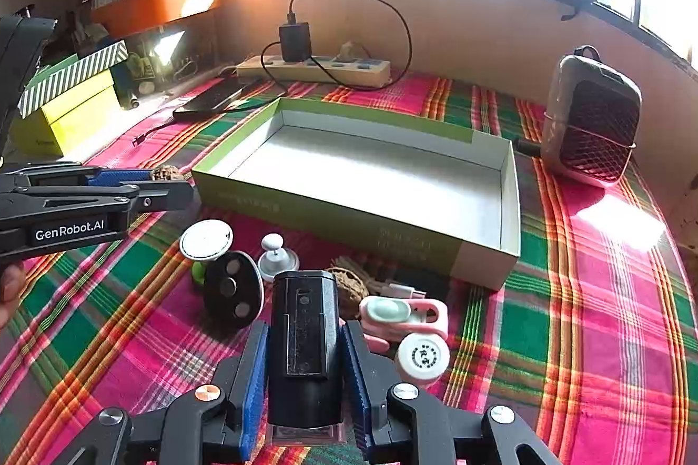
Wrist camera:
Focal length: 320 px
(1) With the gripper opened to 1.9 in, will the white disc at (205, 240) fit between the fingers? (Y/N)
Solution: Y
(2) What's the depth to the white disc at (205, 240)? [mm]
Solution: 190 mm
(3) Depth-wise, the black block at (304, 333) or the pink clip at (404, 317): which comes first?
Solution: the black block
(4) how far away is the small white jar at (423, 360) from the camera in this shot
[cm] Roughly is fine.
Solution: 14 cm
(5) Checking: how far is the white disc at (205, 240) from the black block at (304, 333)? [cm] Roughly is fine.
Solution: 11 cm
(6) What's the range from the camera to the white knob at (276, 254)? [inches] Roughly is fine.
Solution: 8 in
